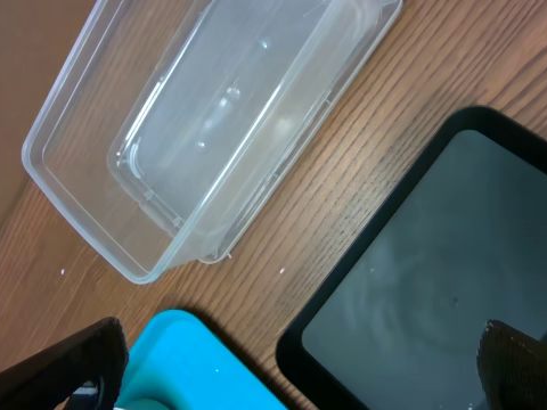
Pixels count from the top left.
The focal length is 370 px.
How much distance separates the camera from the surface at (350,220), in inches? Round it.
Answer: approximately 13 in
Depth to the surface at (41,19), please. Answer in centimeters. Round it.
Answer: approximately 39 cm
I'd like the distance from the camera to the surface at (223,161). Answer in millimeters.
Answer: approximately 384 mm
